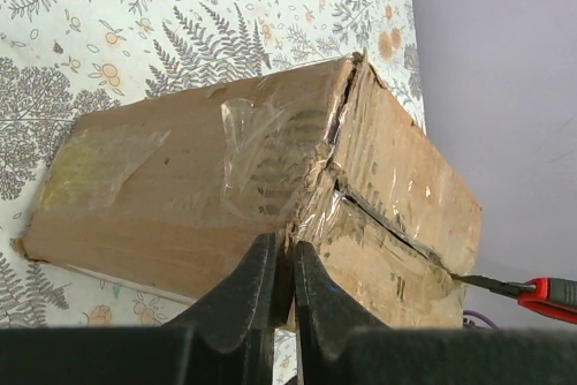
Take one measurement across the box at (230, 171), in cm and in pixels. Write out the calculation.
Physical size ≈ 26.3 cm
Edge pixels: (60, 149), (477, 203)
Size in the image = √((477 − 60)² + (203 − 149)²) = 420 px
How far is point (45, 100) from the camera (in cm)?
28.9
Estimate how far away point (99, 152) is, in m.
0.251
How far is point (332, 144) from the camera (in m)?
0.156
